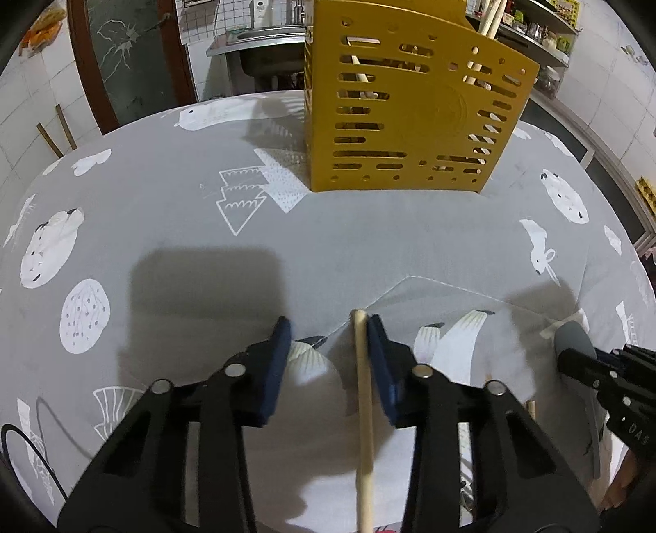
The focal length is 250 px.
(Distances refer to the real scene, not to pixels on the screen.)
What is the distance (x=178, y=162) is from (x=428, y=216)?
0.694ft

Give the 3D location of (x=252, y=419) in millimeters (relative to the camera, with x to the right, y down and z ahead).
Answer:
(-23, 48, 64)

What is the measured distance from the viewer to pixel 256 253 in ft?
0.472

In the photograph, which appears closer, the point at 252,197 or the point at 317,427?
the point at 317,427

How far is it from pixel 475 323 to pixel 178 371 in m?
0.166

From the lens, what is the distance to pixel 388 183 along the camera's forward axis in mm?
175

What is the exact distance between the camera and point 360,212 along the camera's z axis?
16.3cm

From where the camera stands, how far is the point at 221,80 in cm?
100.5

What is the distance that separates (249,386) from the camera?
0.238ft

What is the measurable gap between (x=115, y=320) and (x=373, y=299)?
0.159m

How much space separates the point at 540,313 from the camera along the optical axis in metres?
0.130

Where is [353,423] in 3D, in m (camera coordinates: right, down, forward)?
(0.012, 0.075, 0.101)

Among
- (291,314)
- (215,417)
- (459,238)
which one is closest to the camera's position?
(215,417)

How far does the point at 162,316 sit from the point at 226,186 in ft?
0.334

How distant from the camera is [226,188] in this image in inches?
6.63

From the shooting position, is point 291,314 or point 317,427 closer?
point 317,427

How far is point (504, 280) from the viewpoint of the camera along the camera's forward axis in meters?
0.143
